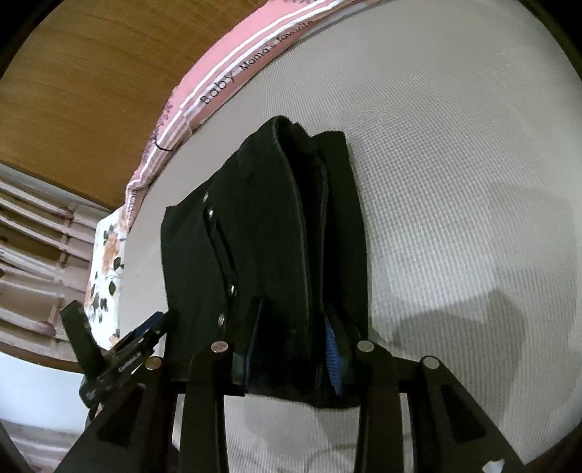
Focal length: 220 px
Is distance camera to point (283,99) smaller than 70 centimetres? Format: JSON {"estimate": true}
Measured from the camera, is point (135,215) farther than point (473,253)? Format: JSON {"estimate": true}
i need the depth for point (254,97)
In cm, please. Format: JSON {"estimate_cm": 32.4}
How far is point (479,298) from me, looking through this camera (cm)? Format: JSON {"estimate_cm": 10.5}
